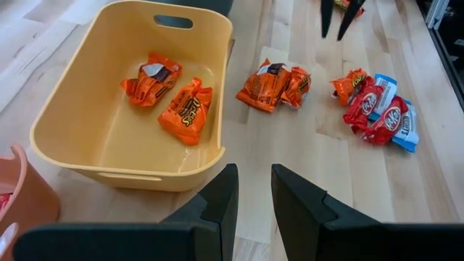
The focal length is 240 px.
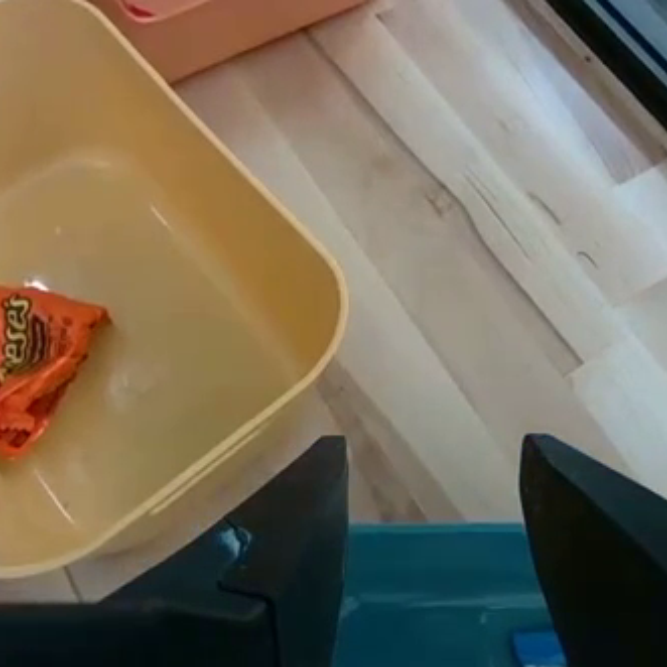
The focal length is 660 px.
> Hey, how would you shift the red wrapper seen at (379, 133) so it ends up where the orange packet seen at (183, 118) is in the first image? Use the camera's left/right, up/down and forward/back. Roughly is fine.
235 millimetres left, then 17 millimetres up, then 31 millimetres back
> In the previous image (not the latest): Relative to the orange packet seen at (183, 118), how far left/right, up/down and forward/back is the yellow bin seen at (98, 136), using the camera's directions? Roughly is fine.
88 millimetres left, then 20 millimetres down, then 8 millimetres back
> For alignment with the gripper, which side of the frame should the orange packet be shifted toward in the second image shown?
right
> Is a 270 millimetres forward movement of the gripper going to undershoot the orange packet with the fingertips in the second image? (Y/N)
N
